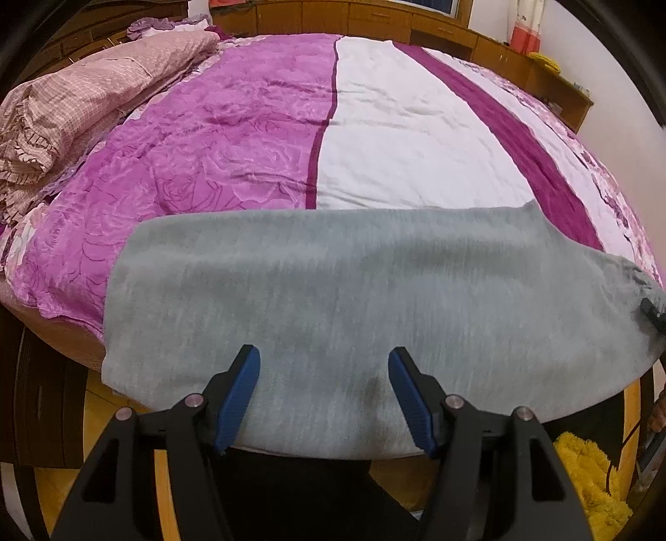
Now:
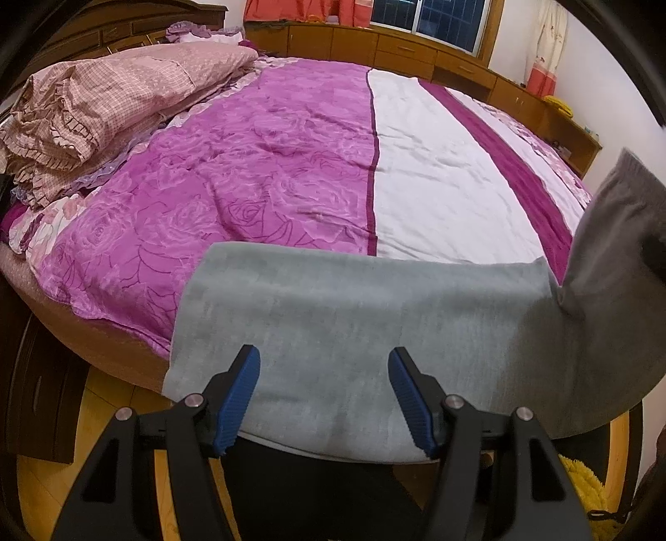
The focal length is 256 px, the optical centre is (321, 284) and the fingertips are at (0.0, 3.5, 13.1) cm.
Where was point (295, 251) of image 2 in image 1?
[216, 215]
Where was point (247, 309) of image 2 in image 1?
[161, 285]
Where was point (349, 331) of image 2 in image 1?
[268, 298]
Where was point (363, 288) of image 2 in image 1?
[289, 246]
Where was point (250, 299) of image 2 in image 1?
[164, 274]
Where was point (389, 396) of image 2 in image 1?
[330, 377]
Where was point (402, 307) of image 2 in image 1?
[337, 264]
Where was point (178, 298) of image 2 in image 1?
[108, 283]
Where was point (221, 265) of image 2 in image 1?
[144, 243]
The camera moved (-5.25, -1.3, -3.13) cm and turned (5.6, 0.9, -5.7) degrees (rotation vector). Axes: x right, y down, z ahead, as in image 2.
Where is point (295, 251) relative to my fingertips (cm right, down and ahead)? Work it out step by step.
Same point in image 1: (216, 215)
Lens distortion: too large to triangulate
Depth ≈ 19.8 cm
Right of the camera = (x - centre x) × depth / focal length = (295 - 321) × 19.8 / 256 = -2.0 cm
Down from the camera = (y - centre y) × depth / focal length = (251 - 284) × 19.8 / 256 = -2.6 cm
Offset = (right, down, depth) - fingertips = (-2.0, -2.6, 19.8) - (0.0, 3.5, 13.1) = (-2.0, -6.1, 6.7) cm
Is that point where the fingertips would close? no
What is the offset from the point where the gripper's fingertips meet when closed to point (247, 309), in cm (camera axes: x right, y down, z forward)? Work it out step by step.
Same point in image 1: (161, 285)
Lens distortion: too large to triangulate
Depth ≈ 16.9 cm
Right of the camera ≈ -5.1 cm
Down from the camera ≈ 1.7 cm
Offset = (right, down, depth) - fingertips = (-5.1, 1.7, 16.9) - (0.0, 3.5, 13.1) = (-5.1, -1.8, 3.8) cm
Is that point where the fingertips would close? no
